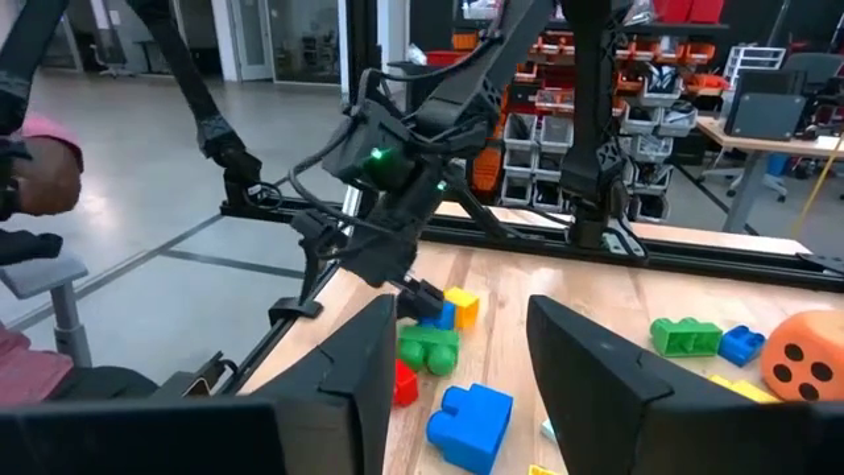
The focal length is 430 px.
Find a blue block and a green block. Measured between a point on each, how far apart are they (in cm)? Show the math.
Blue block: pixel (467, 428), depth ≈ 34.0 cm
Green block: pixel (683, 338), depth ≈ 46.2 cm
Difference across the image ≈ 25.3 cm
Depth difference = 46.2 - 34.0 = 12.2 cm
Total distance = √(difference across the image² + depth difference²) = √(25.3² + 12.2²) = 28.1 cm
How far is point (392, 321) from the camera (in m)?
0.091
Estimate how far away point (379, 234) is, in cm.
40.2
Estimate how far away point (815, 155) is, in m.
1.770
